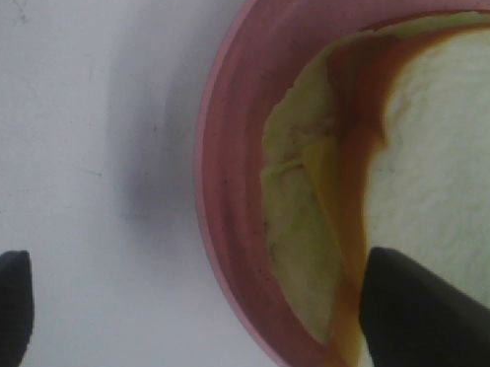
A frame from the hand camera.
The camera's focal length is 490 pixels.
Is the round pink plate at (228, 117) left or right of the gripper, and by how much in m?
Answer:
Around 0.015 m right.
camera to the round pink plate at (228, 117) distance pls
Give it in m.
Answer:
About 0.203 m from the camera.
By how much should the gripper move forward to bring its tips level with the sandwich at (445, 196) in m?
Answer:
About 0.058 m along the axis.
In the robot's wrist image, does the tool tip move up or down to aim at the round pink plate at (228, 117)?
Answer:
Move up in the image.
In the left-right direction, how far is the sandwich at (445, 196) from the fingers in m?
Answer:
It's 0.090 m right.
